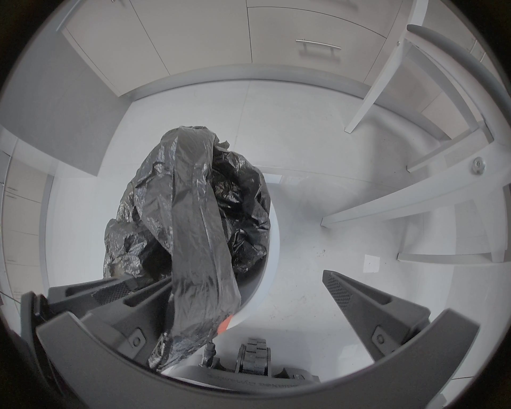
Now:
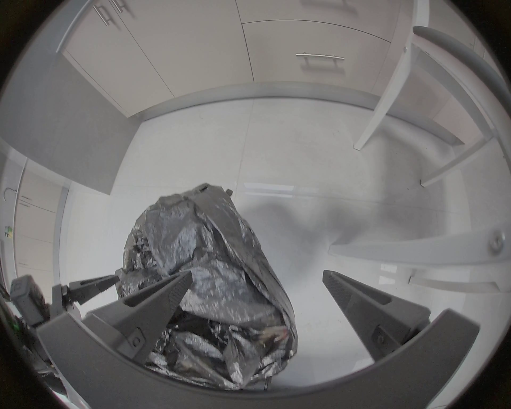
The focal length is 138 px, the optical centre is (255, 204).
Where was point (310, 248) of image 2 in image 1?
[303, 220]
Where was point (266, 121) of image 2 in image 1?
[261, 101]
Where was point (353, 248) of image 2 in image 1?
[344, 222]
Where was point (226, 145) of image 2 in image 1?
[221, 122]
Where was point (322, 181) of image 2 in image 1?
[314, 159]
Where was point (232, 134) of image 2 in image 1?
[228, 112]
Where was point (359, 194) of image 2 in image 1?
[349, 172]
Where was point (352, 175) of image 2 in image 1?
[343, 155]
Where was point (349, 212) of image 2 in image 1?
[339, 188]
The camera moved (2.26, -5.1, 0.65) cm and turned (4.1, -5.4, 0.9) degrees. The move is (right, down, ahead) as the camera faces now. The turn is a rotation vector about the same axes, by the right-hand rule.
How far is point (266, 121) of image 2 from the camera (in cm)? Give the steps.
Match in image 1: (261, 101)
Lens distortion: too large to triangulate
Depth ≈ 49.0 cm
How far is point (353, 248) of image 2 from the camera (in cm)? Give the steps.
Match in image 1: (344, 222)
Lens distortion: too large to triangulate
Depth ≈ 33.1 cm
